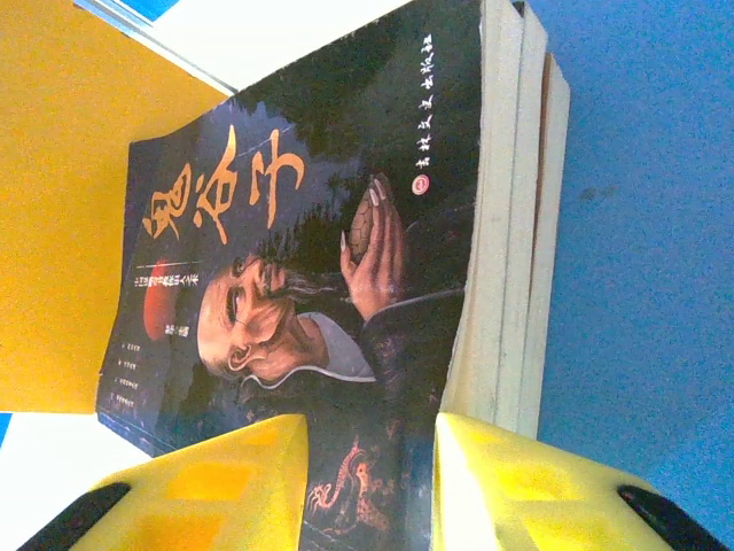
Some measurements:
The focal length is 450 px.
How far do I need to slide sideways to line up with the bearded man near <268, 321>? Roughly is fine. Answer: 3 centimeters to the left, roughly.
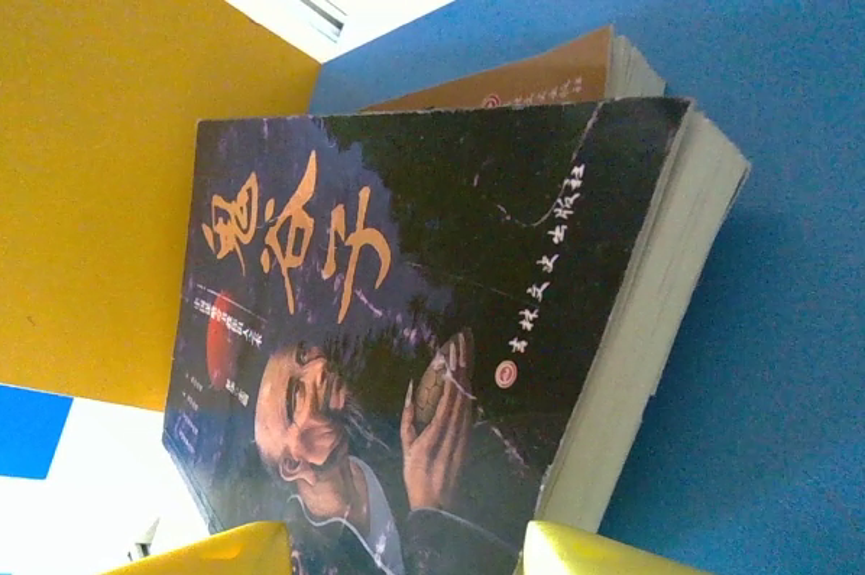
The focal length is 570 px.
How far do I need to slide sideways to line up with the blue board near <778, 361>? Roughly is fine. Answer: 7 centimeters to the right, roughly.
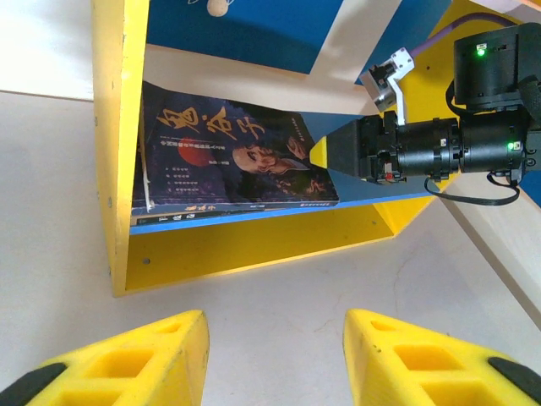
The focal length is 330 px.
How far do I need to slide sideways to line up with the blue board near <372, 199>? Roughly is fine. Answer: 14 centimeters to the right, roughly.
